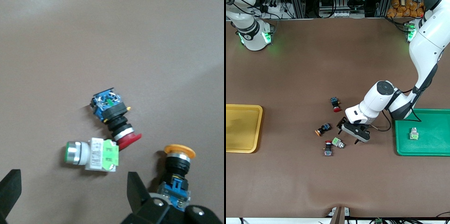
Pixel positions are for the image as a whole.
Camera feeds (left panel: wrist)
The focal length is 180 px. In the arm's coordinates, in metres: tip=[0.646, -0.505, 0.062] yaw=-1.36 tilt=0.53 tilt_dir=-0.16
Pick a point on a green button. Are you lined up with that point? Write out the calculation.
Green button: at (91, 155)
Spot straight below the gripper: (67, 184)
Offset right in the picture ≈ 0.024 m
Offset up in the picture ≈ 0.031 m
Picture right, in the arm's axes = (cos(yaw), sin(yaw)) = (cos(-1.36), sin(-1.36)) = (0.209, -0.978)
Picture up, in the arm's axes = (-sin(yaw), cos(yaw)) = (0.978, 0.209)
Move = offset right × picture right + offset up × picture up = 0.024 × (0.209, -0.978) + 0.031 × (0.978, 0.209) = (0.035, -0.017) m
New position = tip + move = (0.646, -0.505) + (0.035, -0.017) = (0.681, -0.522) m
Distance to move = √(0.035² + (-0.017)²) = 0.039 m
Lined up (within 0.02 m)? 0.039 ≥ 0.02, so no
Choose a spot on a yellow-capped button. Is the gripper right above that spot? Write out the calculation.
Yellow-capped button: at (177, 170)
Spot straight below the gripper: (67, 184)
Offset right in the picture ≈ 0.131 m
Offset up in the picture ≈ 0.013 m
Picture right, in the arm's axes = (cos(yaw), sin(yaw)) = (cos(-1.36), sin(-1.36)) = (0.209, -0.978)
Picture up, in the arm's axes = (-sin(yaw), cos(yaw)) = (0.978, 0.209)
Move = offset right × picture right + offset up × picture up = 0.131 × (0.209, -0.978) + 0.013 × (0.978, 0.209) = (0.040, -0.125) m
New position = tip + move = (0.646, -0.505) + (0.040, -0.125) = (0.686, -0.630) m
Distance to move = √(0.040² + (-0.125)²) = 0.131 m
Lined up (within 0.02 m)? 0.131 ≥ 0.02, so no
